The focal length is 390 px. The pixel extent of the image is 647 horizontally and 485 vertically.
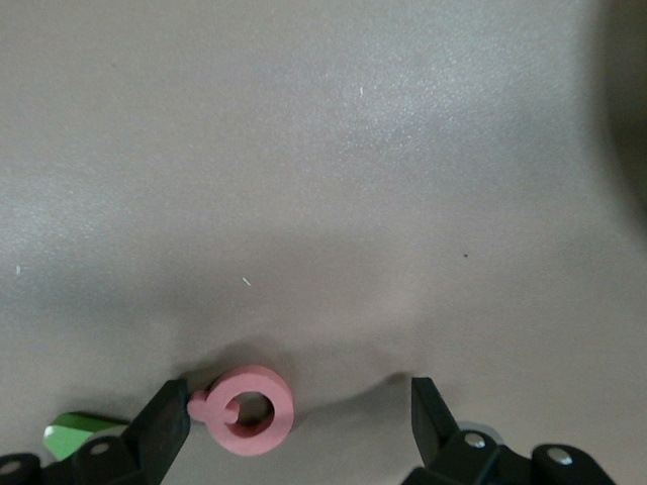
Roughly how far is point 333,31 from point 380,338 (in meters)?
0.11

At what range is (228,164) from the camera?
5.43 inches

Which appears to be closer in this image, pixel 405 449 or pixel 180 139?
pixel 180 139

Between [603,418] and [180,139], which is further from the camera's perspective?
[603,418]

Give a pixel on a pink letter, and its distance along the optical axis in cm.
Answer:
(248, 409), 15.0 cm

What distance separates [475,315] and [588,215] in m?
0.06

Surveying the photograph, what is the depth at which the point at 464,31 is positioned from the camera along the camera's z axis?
13.8 centimetres

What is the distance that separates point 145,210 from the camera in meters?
0.14

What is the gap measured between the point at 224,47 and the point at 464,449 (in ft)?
0.47

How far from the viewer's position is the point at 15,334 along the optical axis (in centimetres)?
14.0

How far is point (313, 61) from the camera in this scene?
13.6 centimetres

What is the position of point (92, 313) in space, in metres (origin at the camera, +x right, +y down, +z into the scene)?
(-0.085, 0.025, 0.141)

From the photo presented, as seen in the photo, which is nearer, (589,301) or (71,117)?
(71,117)

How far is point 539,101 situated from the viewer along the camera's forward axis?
142 mm

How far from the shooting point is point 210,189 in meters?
0.14

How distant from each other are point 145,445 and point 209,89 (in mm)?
115

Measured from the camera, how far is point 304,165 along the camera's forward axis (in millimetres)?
140

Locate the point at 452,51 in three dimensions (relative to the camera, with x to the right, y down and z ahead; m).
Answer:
(0.045, -0.069, 0.138)
